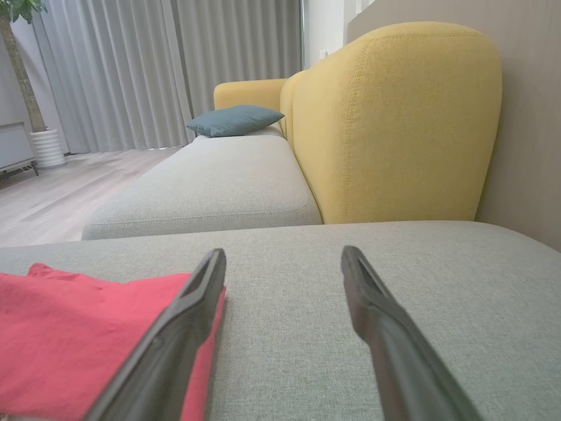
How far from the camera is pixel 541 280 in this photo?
30.3cm

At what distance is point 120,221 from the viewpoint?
634mm

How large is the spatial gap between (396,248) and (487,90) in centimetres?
35.2

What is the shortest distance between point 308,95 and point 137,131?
3.342 meters

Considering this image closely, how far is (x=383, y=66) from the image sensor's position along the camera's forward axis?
1.634ft

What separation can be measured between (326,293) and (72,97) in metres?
4.283

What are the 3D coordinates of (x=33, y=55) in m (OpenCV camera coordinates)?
(-2.651, -1.661, 3.092)

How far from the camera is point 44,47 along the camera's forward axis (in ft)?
10.598

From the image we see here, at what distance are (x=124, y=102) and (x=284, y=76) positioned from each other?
6.328ft

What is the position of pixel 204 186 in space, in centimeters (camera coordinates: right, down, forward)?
(-19.1, -6.0, 73.2)

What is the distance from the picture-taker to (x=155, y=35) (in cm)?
329.2

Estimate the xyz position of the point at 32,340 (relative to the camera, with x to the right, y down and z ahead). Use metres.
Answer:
(-0.183, 0.095, 0.199)

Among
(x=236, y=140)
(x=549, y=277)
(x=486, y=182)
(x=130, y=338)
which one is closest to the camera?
(x=130, y=338)

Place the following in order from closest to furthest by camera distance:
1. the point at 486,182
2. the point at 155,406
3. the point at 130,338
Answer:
the point at 155,406
the point at 130,338
the point at 486,182

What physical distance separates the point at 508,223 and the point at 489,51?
306mm

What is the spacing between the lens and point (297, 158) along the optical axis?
1.247 m

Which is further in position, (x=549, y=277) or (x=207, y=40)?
(x=207, y=40)

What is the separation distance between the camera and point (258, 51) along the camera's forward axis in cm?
342.5

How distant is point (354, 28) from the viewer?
1502 millimetres

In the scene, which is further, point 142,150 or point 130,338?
point 142,150

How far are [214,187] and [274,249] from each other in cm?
38.6

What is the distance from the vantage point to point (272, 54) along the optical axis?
344.5 cm

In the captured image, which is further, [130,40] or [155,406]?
[130,40]
